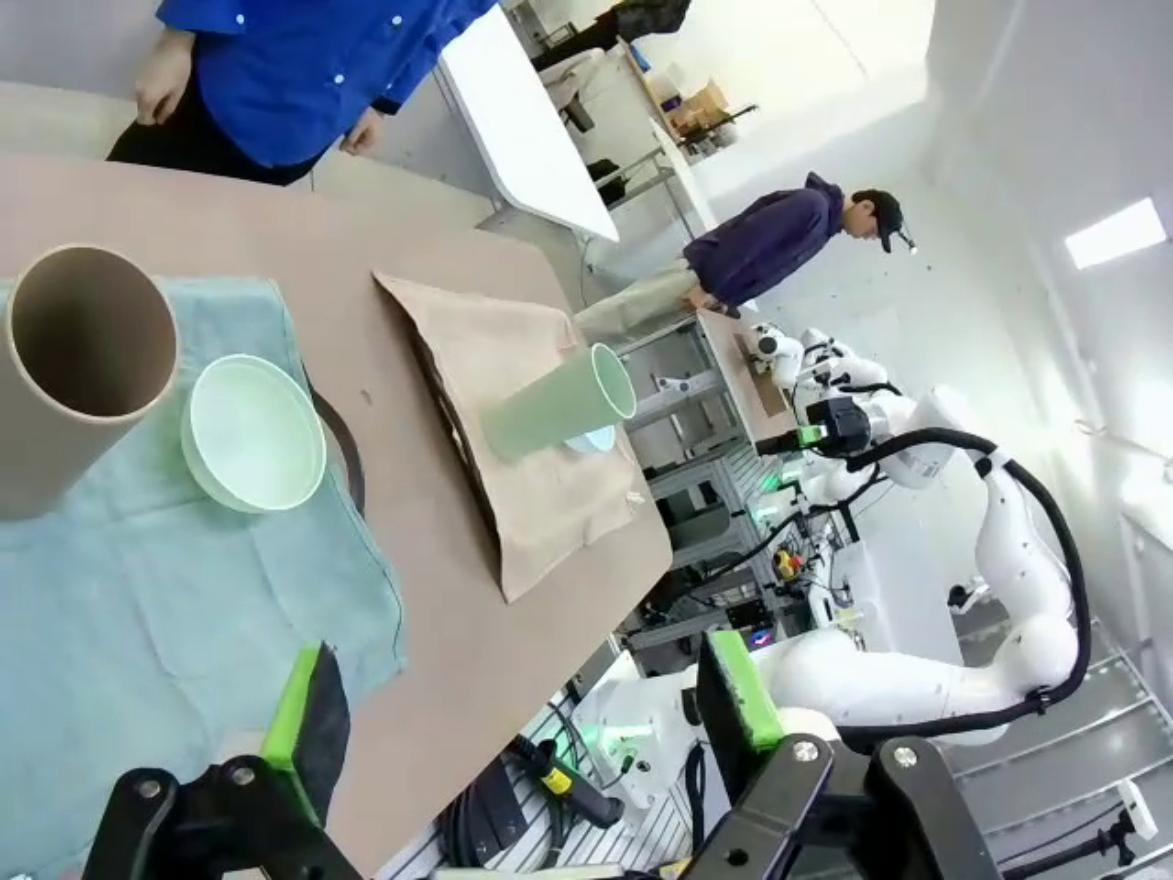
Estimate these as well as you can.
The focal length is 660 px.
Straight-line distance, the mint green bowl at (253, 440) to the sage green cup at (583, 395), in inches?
13.8 in.
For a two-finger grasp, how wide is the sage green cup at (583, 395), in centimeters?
7.5 cm.
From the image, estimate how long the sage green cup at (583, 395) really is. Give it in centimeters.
17.5 cm.
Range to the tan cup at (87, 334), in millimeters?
262 mm.
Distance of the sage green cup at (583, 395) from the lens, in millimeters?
693 mm.
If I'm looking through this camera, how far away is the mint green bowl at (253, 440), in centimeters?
44.6 cm.
